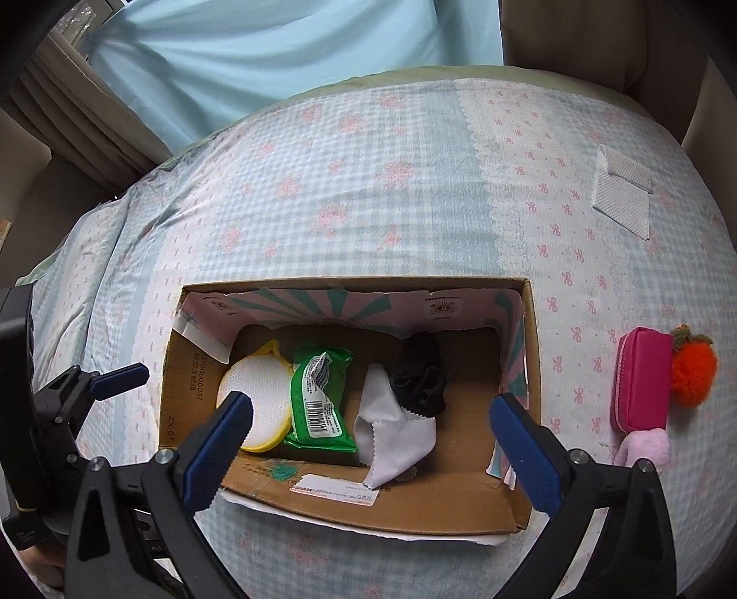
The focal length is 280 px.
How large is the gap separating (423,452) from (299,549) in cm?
20.0

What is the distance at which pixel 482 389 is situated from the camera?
0.774 ft

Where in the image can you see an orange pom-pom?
[693,373]

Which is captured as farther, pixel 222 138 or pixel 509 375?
pixel 222 138

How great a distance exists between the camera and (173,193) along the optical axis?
1.719 feet

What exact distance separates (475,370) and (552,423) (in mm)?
98

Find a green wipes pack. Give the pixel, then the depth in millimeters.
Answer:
(318, 401), 228 millimeters

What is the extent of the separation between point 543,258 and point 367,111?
382 millimetres

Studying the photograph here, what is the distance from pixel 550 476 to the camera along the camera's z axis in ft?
0.200

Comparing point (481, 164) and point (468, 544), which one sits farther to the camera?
point (481, 164)

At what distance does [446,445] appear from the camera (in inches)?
9.04

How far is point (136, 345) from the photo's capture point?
399mm

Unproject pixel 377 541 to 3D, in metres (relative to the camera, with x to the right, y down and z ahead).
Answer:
(0.008, 0.224, 0.214)

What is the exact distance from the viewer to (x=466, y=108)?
35.4cm

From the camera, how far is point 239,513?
0.253 meters

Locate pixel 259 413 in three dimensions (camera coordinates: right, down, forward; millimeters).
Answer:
(-111, 100, 260)

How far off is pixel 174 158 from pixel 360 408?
89.1 cm

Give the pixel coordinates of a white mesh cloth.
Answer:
[622,194]

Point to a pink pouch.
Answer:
[643, 378]

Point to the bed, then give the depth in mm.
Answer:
[369,184], 348 mm

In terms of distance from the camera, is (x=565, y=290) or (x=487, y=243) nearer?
(x=565, y=290)

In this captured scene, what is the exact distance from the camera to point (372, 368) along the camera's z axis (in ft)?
0.874
